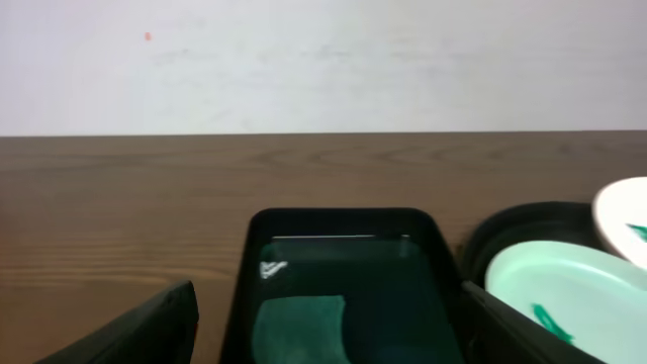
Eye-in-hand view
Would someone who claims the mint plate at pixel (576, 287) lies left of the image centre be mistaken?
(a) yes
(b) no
(a)
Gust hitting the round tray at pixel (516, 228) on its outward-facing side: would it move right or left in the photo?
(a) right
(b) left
(b)
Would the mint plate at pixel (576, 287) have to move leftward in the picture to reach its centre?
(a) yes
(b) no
(a)
